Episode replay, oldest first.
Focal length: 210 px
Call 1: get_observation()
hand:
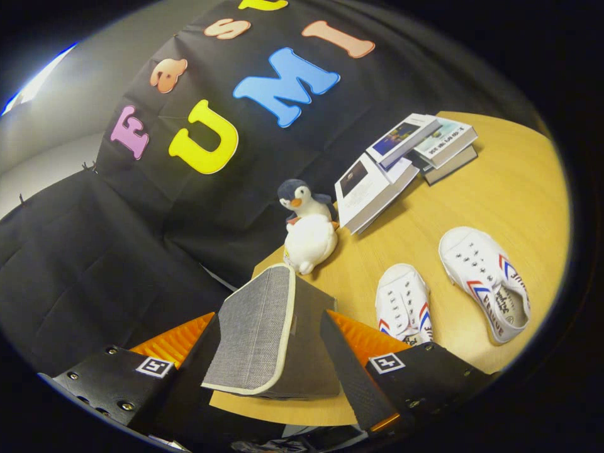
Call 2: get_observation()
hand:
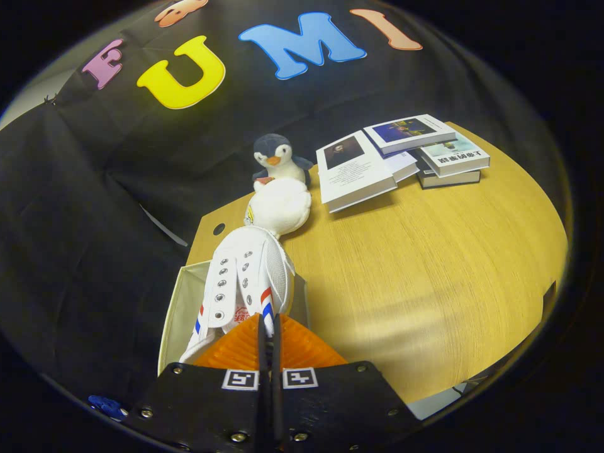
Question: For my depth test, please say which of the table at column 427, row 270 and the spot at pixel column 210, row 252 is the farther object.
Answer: The spot at pixel column 210, row 252.

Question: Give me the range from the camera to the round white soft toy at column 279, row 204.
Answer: 48 cm.

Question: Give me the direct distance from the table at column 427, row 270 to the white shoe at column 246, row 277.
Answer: 32 cm.

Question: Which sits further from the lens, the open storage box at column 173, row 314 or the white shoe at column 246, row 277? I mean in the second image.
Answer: The open storage box.

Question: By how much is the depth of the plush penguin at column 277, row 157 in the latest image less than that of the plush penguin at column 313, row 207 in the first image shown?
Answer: 14 cm.

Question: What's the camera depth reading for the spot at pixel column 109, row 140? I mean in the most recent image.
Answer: 54 cm.

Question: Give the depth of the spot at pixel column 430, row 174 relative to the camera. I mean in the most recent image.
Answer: 41 cm.

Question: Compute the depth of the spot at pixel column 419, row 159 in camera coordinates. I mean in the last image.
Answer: 45 cm.

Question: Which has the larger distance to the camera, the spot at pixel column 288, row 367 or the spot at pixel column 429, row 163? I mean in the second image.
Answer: The spot at pixel column 429, row 163.

